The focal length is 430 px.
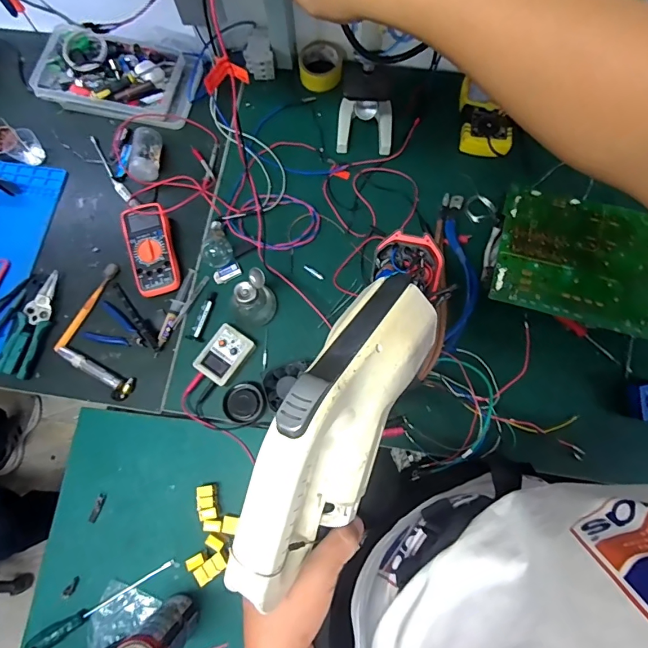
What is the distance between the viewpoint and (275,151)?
877mm

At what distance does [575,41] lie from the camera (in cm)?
23.7

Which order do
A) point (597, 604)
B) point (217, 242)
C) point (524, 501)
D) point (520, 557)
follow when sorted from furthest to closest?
point (217, 242)
point (524, 501)
point (520, 557)
point (597, 604)

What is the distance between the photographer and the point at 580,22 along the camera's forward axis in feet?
0.776

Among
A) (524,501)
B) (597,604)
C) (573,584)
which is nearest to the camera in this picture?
(597,604)

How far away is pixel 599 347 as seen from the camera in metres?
0.763

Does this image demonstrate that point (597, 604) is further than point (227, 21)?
No

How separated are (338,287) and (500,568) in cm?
55.0

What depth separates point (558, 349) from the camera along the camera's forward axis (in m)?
0.768

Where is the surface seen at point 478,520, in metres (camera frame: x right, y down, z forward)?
(0.135, 0.172, 0.374)

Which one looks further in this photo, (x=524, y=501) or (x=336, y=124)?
(x=336, y=124)

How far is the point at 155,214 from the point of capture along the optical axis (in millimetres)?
814

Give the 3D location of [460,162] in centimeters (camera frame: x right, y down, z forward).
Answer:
(28.0, -33.2, 87.9)

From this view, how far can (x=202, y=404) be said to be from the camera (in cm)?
75.1

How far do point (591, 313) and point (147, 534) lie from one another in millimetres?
796

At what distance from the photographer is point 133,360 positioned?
30.74 inches

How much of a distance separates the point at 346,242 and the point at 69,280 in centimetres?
55.4

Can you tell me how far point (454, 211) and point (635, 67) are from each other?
625 mm

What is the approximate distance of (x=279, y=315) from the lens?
2.593ft

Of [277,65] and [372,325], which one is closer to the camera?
[372,325]

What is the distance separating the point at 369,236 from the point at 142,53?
0.658 m

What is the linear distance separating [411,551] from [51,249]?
859 millimetres

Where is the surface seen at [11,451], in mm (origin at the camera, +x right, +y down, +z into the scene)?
(-1107, 450, 1514)
